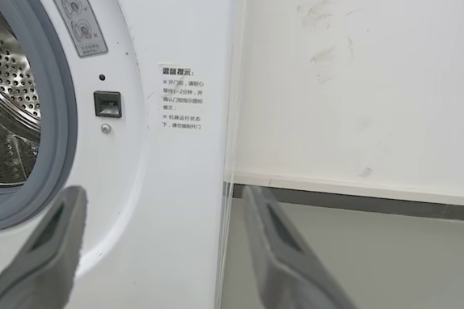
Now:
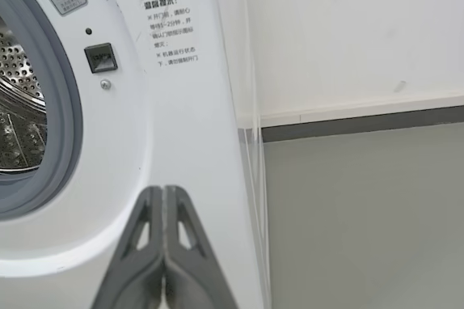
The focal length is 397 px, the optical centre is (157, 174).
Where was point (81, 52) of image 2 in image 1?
[90, 94]
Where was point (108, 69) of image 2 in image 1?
[112, 116]
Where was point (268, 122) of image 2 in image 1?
[240, 179]
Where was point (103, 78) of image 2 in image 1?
[105, 122]
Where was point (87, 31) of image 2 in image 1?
[101, 77]
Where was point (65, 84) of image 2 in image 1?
[66, 118]
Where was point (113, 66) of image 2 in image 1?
[117, 114]
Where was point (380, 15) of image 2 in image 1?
[359, 105]
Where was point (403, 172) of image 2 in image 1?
[356, 253]
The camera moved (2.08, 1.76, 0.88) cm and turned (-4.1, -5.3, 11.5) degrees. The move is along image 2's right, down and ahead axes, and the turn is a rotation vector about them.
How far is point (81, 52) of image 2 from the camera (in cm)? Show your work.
Match in image 1: (90, 94)
Lens distortion: small
Corrected for the turn = (90, 94) rotated by (4.1, 5.3, -11.5) degrees = (109, 77)
Shift in x = 109 − 81 = 28 px
Pixels from centre = 109 − 157 = -48 px
Depth = (focal length × move right − pixels from centre × move ahead) / shift = (397 × 2.08 − (-48) × 0.88) / 28 = (825.76 − (-42.24)) / 28 = 868 / 28 = 31.0 cm
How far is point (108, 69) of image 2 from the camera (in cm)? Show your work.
Match in image 1: (112, 116)
Lens distortion: small
Corrected for the turn = (112, 116) rotated by (4.1, 5.3, -11.5) degrees = (135, 94)
Shift in x = 135 − 108 = 27 px
Pixels from centre = 135 − 157 = -22 px
Depth = (focal length × move right − pixels from centre × move ahead) / shift = (397 × 2.08 − (-22) × 0.88) / 27 = (825.76 − (-19.36)) / 27 = 845.12 / 27 = 31.3 cm
